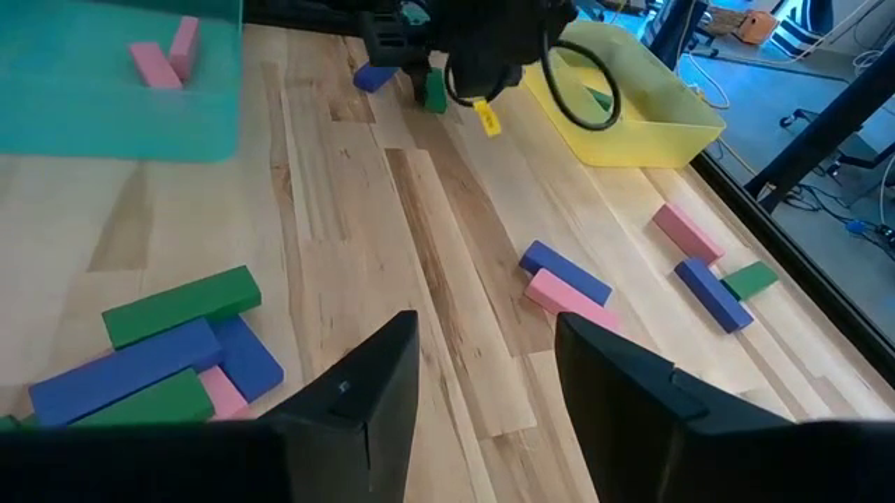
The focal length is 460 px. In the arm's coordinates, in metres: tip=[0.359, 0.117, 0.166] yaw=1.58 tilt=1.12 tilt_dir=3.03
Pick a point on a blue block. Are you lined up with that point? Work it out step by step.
Blue block: pixel (94, 384)
Going straight down, the gripper lands: below the image
Offset right in the image ~ -0.150 m
Offset up in the image ~ 0.035 m
Image right, in the arm's axes = (cos(yaw), sin(yaw)) = (cos(1.58), sin(1.58)) = (-0.009, 1.000)
Image up, in the arm's axes = (-sin(yaw), cos(yaw)) = (-1.000, -0.009)
Move = offset right * image right + offset up * image up = -0.150 * (-0.009, 1.000) + 0.035 * (-1.000, -0.009) = (-0.034, -0.150) m
New position = tip + move = (0.359, 0.117) + (-0.034, -0.150) = (0.325, -0.033) m
Distance to move = sqrt((-0.034)**2 + (-0.150)**2) = 0.154 m
Lined up (within 0.02 m)? 0.154 >= 0.02, so no
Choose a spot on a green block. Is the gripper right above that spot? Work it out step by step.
Green block: pixel (216, 298)
Going straight down, the gripper lands: below the image
Offset right in the image ~ -0.116 m
Offset up in the image ~ 0.093 m
Image right, in the arm's axes = (cos(yaw), sin(yaw)) = (cos(1.58), sin(1.58)) = (-0.009, 1.000)
Image up, in the arm's axes = (-sin(yaw), cos(yaw)) = (-1.000, -0.009)
Move = offset right * image right + offset up * image up = -0.116 * (-0.009, 1.000) + 0.093 * (-1.000, -0.009) = (-0.092, -0.117) m
New position = tip + move = (0.359, 0.117) + (-0.092, -0.117) = (0.267, 0.000) m
Distance to move = sqrt((-0.092)**2 + (-0.117)**2) = 0.149 m
Lined up (within 0.02 m)? 0.149 >= 0.02, so no
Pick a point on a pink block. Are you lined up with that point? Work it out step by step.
Pink block: pixel (673, 221)
Going straight down, the gripper lands: below the image
Offset right in the image ~ 0.258 m
Offset up in the image ~ 0.277 m
Image right, in the arm's axes = (cos(yaw), sin(yaw)) = (cos(1.58), sin(1.58)) = (-0.009, 1.000)
Image up, in the arm's axes = (-sin(yaw), cos(yaw)) = (-1.000, -0.009)
Move = offset right * image right + offset up * image up = 0.258 * (-0.009, 1.000) + 0.277 * (-1.000, -0.009) = (-0.279, 0.256) m
New position = tip + move = (0.359, 0.117) + (-0.279, 0.256) = (0.080, 0.373) m
Distance to move = sqrt((-0.279)**2 + 0.256**2) = 0.379 m
Lined up (within 0.02 m)? 0.379 >= 0.02, so no
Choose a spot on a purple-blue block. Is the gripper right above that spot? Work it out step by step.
Purple-blue block: pixel (716, 298)
Going straight down, the gripper lands: below the image
Offset right in the image ~ 0.271 m
Offset up in the image ~ 0.185 m
Image right, in the arm's axes = (cos(yaw), sin(yaw)) = (cos(1.58), sin(1.58)) = (-0.009, 1.000)
Image up, in the arm's axes = (-sin(yaw), cos(yaw)) = (-1.000, -0.009)
Move = offset right * image right + offset up * image up = 0.271 * (-0.009, 1.000) + 0.185 * (-1.000, -0.009) = (-0.187, 0.269) m
New position = tip + move = (0.359, 0.117) + (-0.187, 0.269) = (0.172, 0.386) m
Distance to move = sqrt((-0.187)**2 + 0.269**2) = 0.328 m
Lined up (within 0.02 m)? 0.328 >= 0.02, so no
